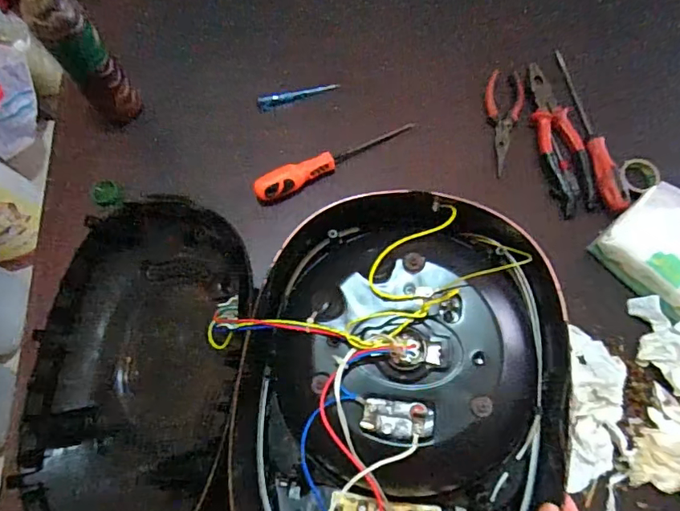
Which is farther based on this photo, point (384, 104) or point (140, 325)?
point (384, 104)

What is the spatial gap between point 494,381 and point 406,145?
0.382 m

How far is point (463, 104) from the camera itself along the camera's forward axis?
26.84 inches

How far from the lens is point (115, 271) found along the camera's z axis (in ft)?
1.865

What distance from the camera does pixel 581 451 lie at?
1.697 ft

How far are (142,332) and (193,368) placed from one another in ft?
0.242

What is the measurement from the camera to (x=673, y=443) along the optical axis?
0.500 meters

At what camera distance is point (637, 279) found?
56.0 centimetres

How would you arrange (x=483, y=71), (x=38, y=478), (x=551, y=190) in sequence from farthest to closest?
(x=483, y=71) → (x=551, y=190) → (x=38, y=478)

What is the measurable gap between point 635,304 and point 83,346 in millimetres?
621

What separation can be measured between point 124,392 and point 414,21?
61.2 centimetres

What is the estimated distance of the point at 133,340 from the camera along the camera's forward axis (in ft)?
1.851

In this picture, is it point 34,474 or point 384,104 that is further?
point 384,104

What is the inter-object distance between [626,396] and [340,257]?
13.50 inches

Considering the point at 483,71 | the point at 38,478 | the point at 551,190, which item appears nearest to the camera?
the point at 38,478

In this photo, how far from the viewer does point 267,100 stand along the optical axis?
692 mm

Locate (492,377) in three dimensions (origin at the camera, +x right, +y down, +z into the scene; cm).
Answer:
(11.3, 9.0, 37.2)

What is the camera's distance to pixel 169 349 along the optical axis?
55.6 centimetres

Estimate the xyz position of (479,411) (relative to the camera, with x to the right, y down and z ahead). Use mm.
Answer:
(101, 113, 363)

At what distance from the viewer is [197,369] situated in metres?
0.550

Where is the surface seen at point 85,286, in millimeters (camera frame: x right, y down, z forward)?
(-285, 35, 560)

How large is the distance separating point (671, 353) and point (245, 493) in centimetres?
45.6

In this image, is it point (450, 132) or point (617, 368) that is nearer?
point (617, 368)
